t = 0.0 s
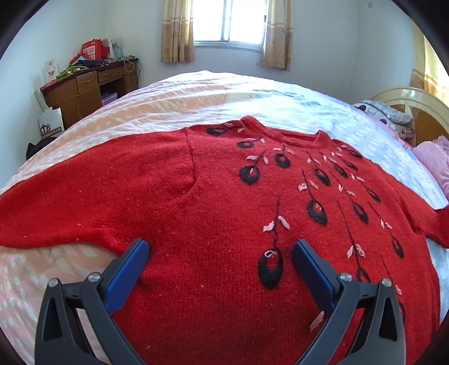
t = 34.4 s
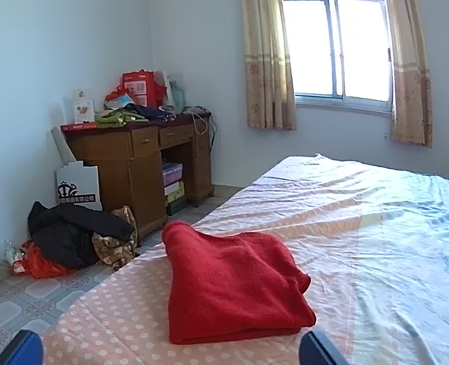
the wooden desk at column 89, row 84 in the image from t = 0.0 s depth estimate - 964 mm
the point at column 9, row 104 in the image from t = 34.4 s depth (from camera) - 1473 mm
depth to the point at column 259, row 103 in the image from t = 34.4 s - 2445 mm
